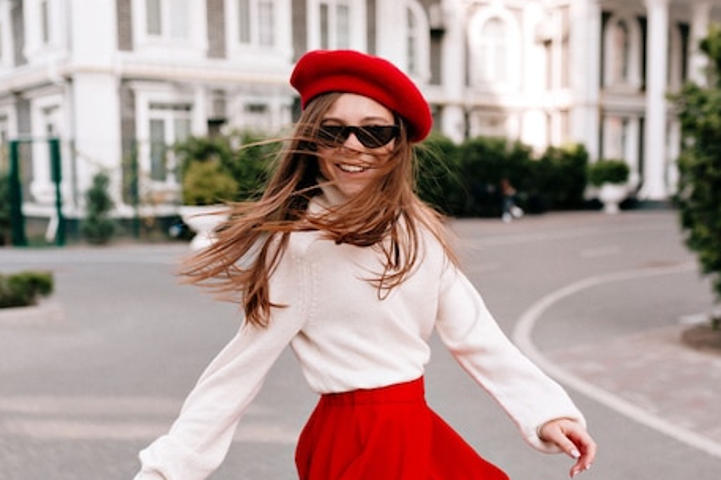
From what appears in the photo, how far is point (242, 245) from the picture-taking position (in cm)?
216

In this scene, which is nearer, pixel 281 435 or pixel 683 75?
pixel 281 435

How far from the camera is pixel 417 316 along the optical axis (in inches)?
86.2

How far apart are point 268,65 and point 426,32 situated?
7.69 meters

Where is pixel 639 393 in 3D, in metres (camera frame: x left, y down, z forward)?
(-2.12, 1.17, 6.80)

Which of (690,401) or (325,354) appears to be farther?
(690,401)

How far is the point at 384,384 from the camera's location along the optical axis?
2105mm

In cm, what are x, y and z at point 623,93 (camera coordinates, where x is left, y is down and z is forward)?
(-972, -538, 3355)

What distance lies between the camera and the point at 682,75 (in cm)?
3518

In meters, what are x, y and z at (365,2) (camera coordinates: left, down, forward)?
(-0.14, -6.86, 26.52)

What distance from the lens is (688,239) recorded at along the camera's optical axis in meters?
8.44

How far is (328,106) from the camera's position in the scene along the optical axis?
2.13m

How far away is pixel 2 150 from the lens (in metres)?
21.6

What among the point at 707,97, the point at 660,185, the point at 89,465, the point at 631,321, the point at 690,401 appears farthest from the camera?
the point at 660,185

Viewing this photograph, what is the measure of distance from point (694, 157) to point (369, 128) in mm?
6836

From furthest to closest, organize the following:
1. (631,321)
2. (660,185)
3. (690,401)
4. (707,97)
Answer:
(660,185) > (631,321) > (707,97) > (690,401)

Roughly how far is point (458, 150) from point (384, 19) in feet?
14.5

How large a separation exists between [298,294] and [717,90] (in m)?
7.02

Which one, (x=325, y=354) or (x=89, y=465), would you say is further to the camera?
(x=89, y=465)

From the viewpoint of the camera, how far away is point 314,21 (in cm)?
2556

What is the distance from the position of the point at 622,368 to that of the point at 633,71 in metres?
28.5

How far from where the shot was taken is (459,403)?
652 centimetres

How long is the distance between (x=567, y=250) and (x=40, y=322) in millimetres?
11462
